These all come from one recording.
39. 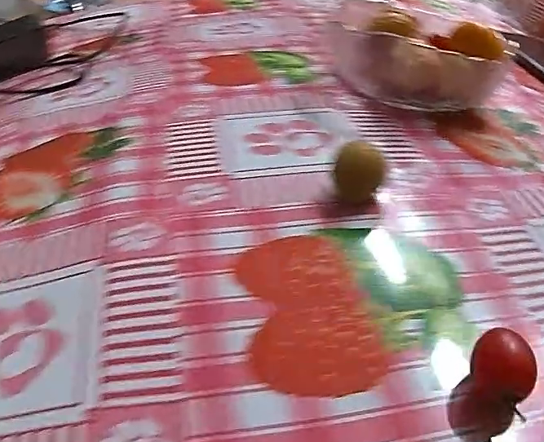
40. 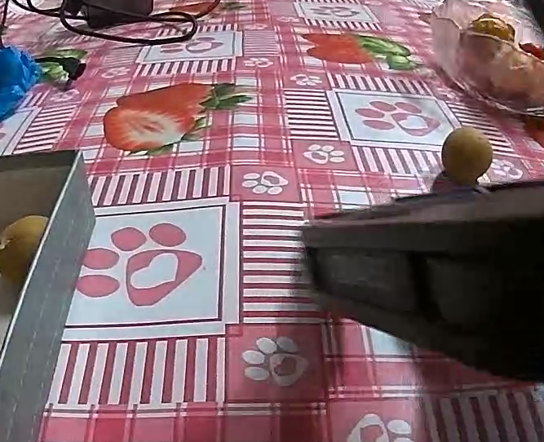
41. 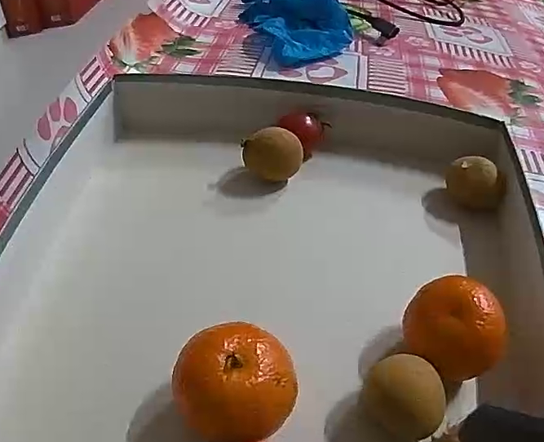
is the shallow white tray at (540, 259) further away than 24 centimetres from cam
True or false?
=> false
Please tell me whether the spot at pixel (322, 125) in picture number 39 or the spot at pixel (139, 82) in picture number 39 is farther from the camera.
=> As for the spot at pixel (322, 125) in picture number 39 and the spot at pixel (139, 82) in picture number 39, the farther away is the spot at pixel (139, 82) in picture number 39.
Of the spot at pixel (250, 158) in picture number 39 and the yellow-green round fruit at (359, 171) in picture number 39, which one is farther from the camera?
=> Checking the yellow-green round fruit at (359, 171) in picture number 39 against the spot at pixel (250, 158) in picture number 39, the farther from the camera turns out to be the spot at pixel (250, 158) in picture number 39.
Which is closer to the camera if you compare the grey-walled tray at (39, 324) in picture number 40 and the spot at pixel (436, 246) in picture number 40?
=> From the camera's viewpoint, the closer of the grey-walled tray at (39, 324) in picture number 40 and the spot at pixel (436, 246) in picture number 40 is the spot at pixel (436, 246) in picture number 40.
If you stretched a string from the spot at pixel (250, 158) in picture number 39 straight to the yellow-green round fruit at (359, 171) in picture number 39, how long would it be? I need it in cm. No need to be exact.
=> The real-world distance between the spot at pixel (250, 158) in picture number 39 and the yellow-green round fruit at (359, 171) in picture number 39 is approximately 6 centimetres.
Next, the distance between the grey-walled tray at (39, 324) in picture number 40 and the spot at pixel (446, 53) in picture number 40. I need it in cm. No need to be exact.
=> The grey-walled tray at (39, 324) in picture number 40 and the spot at pixel (446, 53) in picture number 40 sit about 30 centimetres from each other.
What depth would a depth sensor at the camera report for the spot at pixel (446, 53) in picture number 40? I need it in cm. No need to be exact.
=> Relative to the camera, the spot at pixel (446, 53) in picture number 40 sits at a depth of 32 centimetres.
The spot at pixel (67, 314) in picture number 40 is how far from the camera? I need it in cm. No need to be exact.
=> In camera coordinates, the spot at pixel (67, 314) in picture number 40 has a depth of 16 centimetres.
